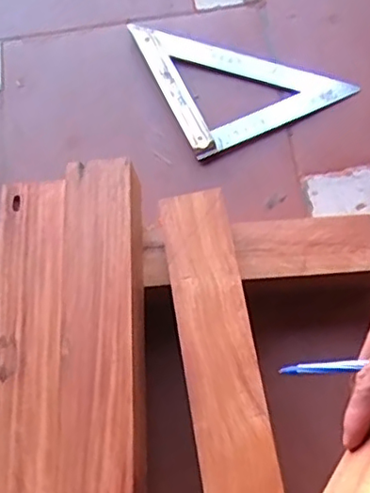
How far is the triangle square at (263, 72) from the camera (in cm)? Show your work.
Endpoints: (127, 26), (359, 91)
Physical size ≈ 26.7 cm
Size in the image = sqrt((359 - 127)^2 + (91 - 26)^2) = 241 px
Focal length ≈ 620 px
Depth = focal length * physical size / size in the image = 620 * 26.7 / 241 = 68.7 cm
